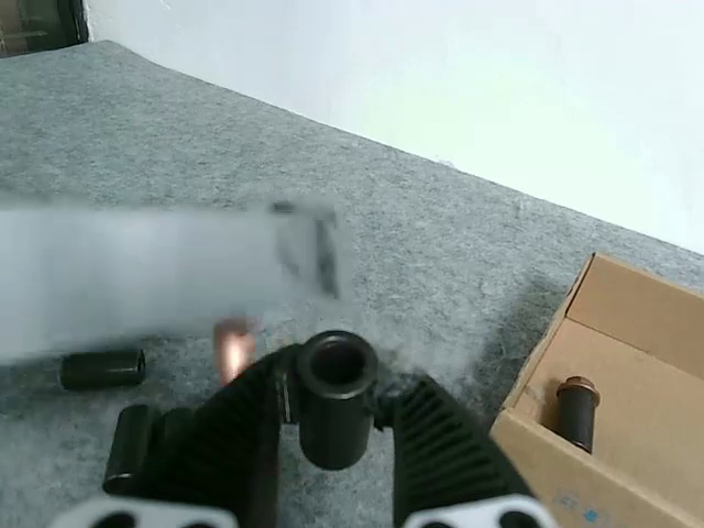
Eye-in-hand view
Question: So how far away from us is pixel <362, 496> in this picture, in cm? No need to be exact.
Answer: about 21 cm

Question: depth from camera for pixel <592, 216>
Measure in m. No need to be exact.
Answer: about 0.45 m

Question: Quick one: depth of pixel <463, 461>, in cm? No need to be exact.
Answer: about 9 cm

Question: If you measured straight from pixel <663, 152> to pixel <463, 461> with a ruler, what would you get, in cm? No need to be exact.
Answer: about 40 cm

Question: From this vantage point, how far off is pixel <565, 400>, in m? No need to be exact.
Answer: about 0.25 m

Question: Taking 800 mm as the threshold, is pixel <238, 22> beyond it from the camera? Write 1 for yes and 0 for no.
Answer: 0

